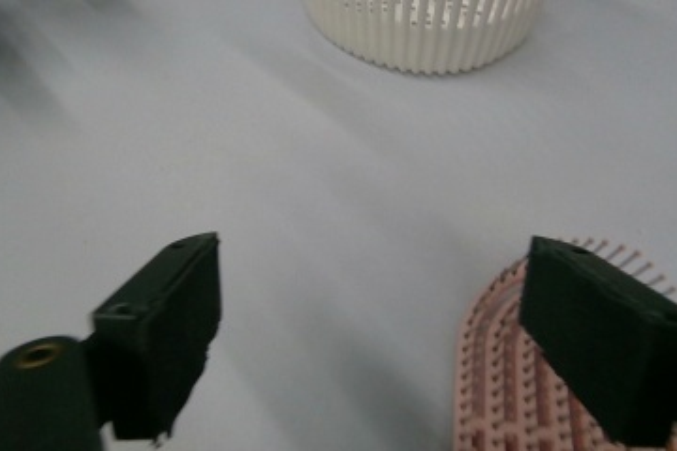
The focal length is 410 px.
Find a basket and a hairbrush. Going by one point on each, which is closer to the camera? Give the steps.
Basket: at (422, 31), depth ~ 20.6 cm
Hairbrush: at (499, 376), depth ~ 13.7 cm
Depths: 13.7 < 20.6
Closer: hairbrush
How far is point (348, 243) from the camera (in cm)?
17.9
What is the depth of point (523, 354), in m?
0.139
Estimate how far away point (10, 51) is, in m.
0.282
